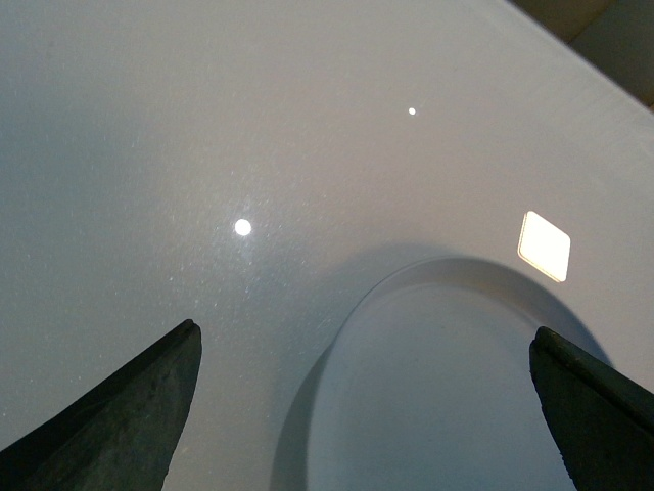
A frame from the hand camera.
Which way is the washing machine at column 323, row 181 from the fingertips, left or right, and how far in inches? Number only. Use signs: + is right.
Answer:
-0.4
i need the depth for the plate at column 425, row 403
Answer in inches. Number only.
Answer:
8.9
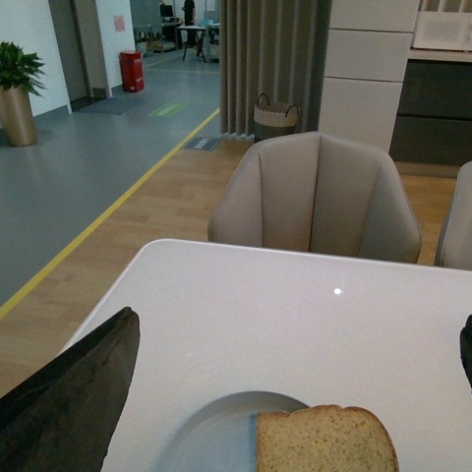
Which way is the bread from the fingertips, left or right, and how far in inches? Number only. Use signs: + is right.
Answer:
2.3
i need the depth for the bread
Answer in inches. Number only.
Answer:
15.4
